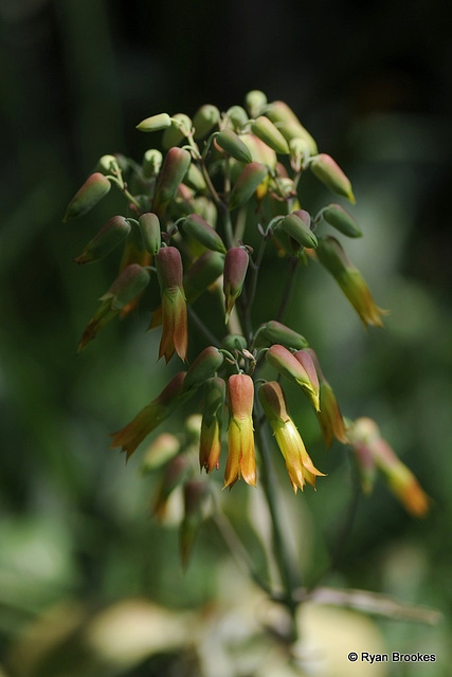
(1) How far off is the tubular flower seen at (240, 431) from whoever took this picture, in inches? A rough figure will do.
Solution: 11 in
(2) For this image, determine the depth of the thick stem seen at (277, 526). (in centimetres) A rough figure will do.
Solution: 31 cm
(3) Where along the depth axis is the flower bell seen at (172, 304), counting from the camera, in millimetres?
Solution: 271 mm
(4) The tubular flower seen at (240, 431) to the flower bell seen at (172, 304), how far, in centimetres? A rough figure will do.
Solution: 3 cm
